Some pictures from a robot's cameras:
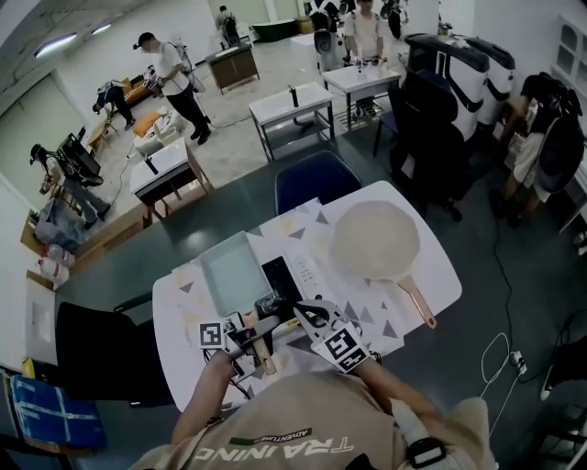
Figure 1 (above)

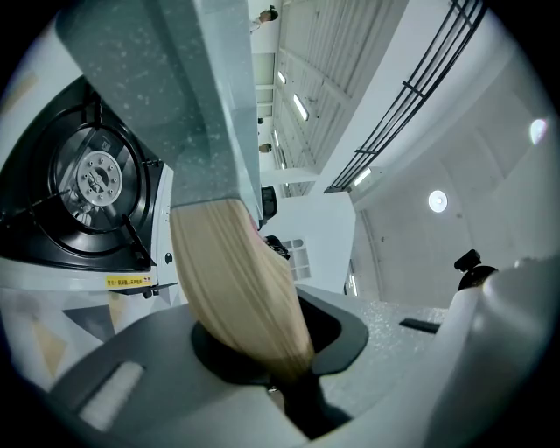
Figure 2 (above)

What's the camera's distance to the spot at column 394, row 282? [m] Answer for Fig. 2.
3.73 m.

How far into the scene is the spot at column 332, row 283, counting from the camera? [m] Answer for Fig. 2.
3.06 m.

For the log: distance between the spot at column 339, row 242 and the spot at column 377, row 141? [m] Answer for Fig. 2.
2.57 m.

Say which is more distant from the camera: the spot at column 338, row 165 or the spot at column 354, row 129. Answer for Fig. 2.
The spot at column 338, row 165.

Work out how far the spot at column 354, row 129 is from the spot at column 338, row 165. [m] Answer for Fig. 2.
0.92 m.

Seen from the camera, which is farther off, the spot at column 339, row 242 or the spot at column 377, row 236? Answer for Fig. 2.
The spot at column 377, row 236.

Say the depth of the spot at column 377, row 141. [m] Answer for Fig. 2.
2.00 m.

